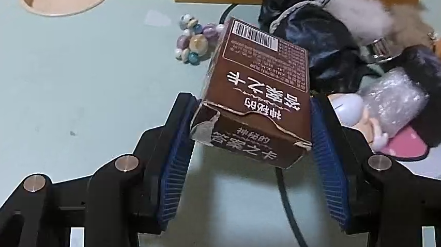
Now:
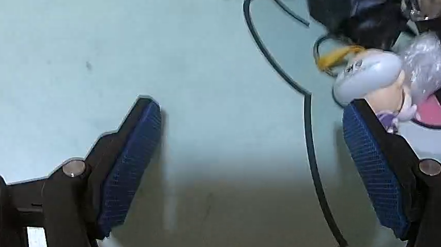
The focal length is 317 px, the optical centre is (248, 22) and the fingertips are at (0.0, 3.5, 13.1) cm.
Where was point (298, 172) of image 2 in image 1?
[272, 216]
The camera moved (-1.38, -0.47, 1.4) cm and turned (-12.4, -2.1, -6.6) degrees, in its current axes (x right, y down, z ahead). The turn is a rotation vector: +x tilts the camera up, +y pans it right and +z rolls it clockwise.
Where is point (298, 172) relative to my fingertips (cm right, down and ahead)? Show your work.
Same point in image 1: (272, 216)
Lens distortion: too large to triangulate
Estimated depth: about 12.2 cm
Right of the camera: about 2.1 cm
Down from the camera: about 6.4 cm
Offset = (right, down, depth) - fingertips = (2.1, 6.4, 12.2) - (0.0, 3.5, 13.1) = (2.1, 2.9, -0.9) cm
Would the fingertips close on that exact spot? no
